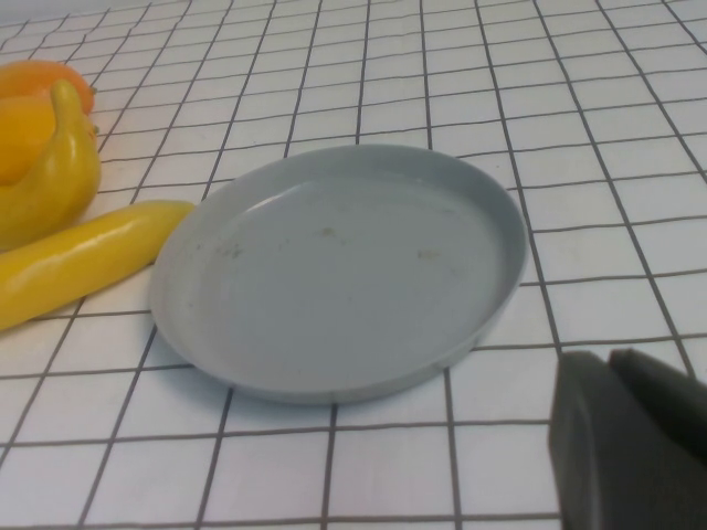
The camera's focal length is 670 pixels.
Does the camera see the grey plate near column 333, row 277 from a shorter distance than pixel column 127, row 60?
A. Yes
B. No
A
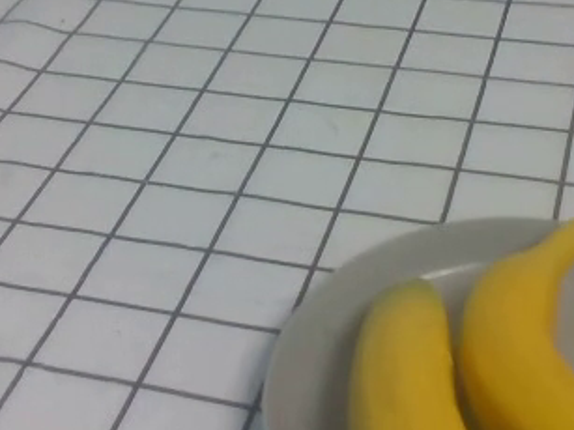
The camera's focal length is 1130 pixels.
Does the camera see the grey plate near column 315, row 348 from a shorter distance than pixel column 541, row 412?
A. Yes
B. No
B
